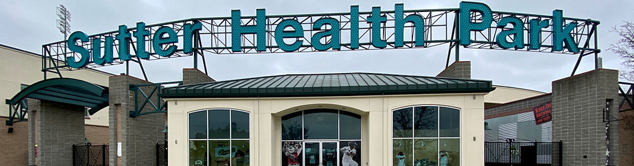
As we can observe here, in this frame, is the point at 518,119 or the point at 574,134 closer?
the point at 574,134

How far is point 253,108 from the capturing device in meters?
14.4

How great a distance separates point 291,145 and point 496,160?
973 cm

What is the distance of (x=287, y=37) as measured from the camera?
18656 mm

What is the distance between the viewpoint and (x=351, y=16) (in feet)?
59.8

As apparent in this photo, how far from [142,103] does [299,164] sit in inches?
294

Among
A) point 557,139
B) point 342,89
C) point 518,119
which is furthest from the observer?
point 518,119

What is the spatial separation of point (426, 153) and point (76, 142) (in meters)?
16.8

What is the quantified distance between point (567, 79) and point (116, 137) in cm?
1881

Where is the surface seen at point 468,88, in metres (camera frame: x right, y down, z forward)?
(5.12, 0.18, 13.30)

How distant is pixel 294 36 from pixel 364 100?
19.9 ft

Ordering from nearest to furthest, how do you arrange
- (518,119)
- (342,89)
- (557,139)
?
(342,89), (557,139), (518,119)

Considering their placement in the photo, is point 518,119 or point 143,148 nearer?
point 143,148

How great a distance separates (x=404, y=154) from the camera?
13.9 meters

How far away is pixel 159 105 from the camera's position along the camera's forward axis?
17.5 meters

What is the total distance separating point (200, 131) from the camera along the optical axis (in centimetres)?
1461

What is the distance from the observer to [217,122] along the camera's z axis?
1458 cm

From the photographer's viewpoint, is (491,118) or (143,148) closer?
(143,148)

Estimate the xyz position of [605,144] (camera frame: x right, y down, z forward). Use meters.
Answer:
(10.65, 2.28, 14.55)

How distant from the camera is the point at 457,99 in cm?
1361

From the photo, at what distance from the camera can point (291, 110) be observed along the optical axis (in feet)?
49.0

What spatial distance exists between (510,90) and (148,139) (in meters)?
37.7

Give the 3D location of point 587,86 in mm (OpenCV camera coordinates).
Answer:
(10288, 138, 14969)
